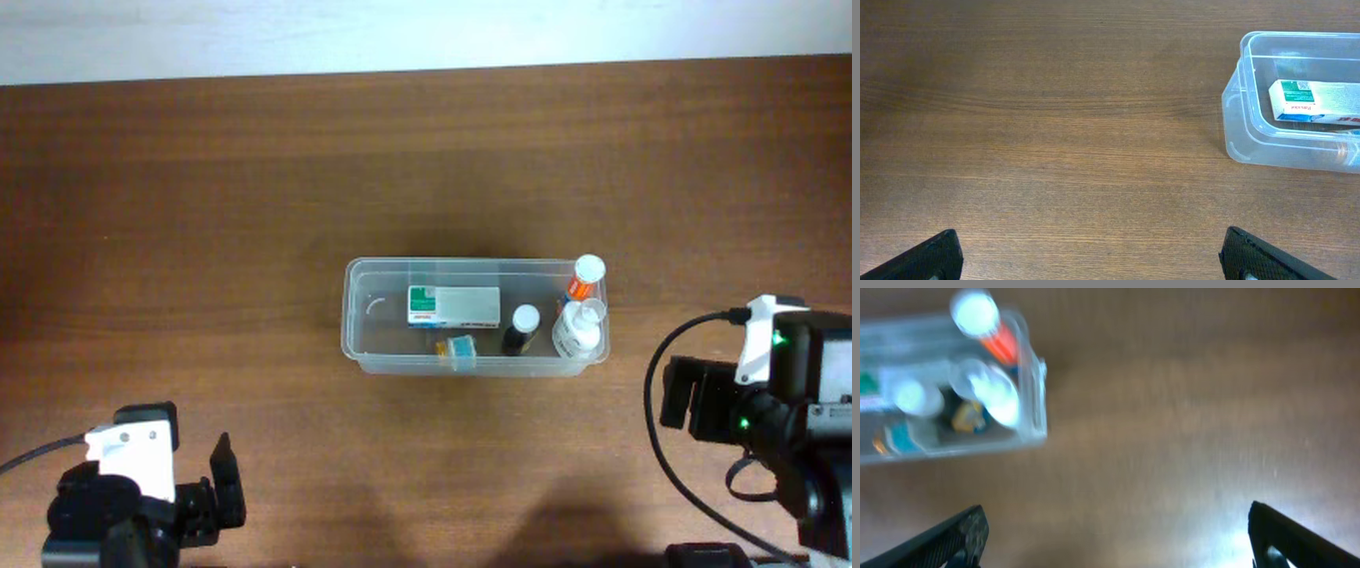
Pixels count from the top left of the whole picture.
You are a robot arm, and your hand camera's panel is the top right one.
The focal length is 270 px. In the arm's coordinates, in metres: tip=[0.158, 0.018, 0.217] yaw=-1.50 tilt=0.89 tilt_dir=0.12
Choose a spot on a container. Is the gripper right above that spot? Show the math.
Container: at (1241, 143)
Where the gripper would land: (1103, 263)
Offset right in the image: about 0.163 m
Offset up in the image: about 0.130 m
Image right, in the arm's axes = (cos(yaw), sin(yaw)) = (cos(-1.50), sin(-1.50)) = (0.071, -0.997)
Image up, in the arm's axes = (-sin(yaw), cos(yaw)) = (0.997, 0.071)
Move = offset right * image right + offset up * image up = 0.163 * (0.071, -0.997) + 0.130 * (0.997, 0.071) = (0.141, -0.153) m
Goal = tip + move = (0.158, 0.018) + (0.141, -0.153) = (0.299, -0.135) m
Length of the move = sqrt(0.141^2 + (-0.153)^2) = 0.208 m
Lined up (within 0.02 m)? 0.208 >= 0.02, so no
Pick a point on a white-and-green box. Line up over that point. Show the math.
White-and-green box: at (1319, 99)
Where the gripper would land: (1103, 263)
Offset right in the image: about 0.276 m
Offset up in the image: about 0.193 m
Image right, in the arm's axes = (cos(yaw), sin(yaw)) = (cos(-1.50), sin(-1.50)) = (0.071, -0.997)
Image up, in the arm's axes = (-sin(yaw), cos(yaw)) = (0.997, 0.071)
Move = offset right * image right + offset up * image up = 0.276 * (0.071, -0.997) + 0.193 * (0.997, 0.071) = (0.212, -0.261) m
Goal = tip + move = (0.158, 0.018) + (0.212, -0.261) = (0.370, -0.243) m
Length of the move = sqrt(0.212^2 + (-0.261)^2) = 0.336 m
Lined up already (within 0.02 m)? 0.336 >= 0.02, so no
